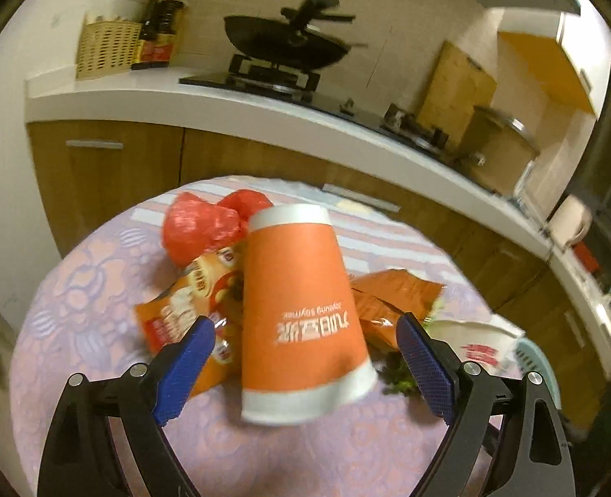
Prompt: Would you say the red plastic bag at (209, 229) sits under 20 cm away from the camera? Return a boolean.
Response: true

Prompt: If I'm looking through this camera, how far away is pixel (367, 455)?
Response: 13.2 cm from the camera.

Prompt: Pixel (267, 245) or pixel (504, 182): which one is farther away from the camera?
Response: That would be pixel (504, 182).

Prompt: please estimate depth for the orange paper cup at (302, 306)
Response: It's 12.3 cm away.

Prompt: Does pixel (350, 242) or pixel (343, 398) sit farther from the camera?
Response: Pixel (350, 242) is the more distant one.

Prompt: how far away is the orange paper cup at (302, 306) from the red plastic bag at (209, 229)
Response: Around 8.4 cm.

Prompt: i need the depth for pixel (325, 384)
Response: It's roughly 11.6 cm from the lens.

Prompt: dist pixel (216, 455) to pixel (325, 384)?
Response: Around 8.5 cm.

